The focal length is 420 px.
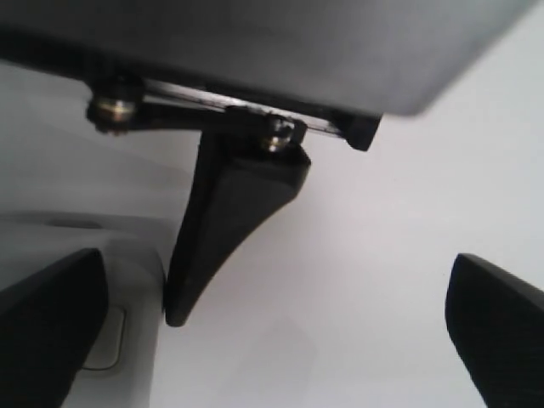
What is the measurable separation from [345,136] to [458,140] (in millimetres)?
120

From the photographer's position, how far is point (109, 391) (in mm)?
121

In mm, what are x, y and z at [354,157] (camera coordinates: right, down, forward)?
(40, -14, 201)

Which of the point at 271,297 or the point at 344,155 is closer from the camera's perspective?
the point at 271,297

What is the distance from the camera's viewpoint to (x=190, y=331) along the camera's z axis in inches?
6.19

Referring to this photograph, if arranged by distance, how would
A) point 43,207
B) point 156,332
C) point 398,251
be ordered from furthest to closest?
point 398,251 > point 43,207 > point 156,332

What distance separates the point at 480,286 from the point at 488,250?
110 millimetres

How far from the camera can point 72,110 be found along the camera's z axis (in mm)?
175

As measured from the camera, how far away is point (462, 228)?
0.202 meters

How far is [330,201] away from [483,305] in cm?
9.3

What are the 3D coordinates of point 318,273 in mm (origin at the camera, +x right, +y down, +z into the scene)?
(20, 37, 177)

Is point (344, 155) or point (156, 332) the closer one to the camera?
point (156, 332)

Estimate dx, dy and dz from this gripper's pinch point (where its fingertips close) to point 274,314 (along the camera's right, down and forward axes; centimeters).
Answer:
(0.0, 1.7, 4.7)

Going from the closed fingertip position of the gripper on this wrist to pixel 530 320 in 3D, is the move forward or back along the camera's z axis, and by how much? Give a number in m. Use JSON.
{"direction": "back", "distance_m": 0.034}

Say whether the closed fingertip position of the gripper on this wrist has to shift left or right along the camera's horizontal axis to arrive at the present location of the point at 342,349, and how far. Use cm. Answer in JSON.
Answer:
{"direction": "right", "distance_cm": 2.7}

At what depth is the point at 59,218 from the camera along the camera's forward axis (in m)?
0.159

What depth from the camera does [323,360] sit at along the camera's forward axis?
0.166 metres

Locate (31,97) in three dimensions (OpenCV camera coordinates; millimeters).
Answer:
(-98, -36, 173)

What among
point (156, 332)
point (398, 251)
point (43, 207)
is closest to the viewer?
point (156, 332)

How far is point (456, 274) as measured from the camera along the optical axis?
116 mm

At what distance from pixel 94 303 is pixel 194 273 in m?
0.028

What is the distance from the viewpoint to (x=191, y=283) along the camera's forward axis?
129 millimetres

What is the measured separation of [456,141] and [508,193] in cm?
3.7

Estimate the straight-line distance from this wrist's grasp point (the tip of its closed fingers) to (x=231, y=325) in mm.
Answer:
49

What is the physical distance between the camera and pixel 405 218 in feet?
0.644

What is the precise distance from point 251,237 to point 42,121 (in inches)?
3.79

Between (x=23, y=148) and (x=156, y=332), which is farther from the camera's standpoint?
(x=23, y=148)
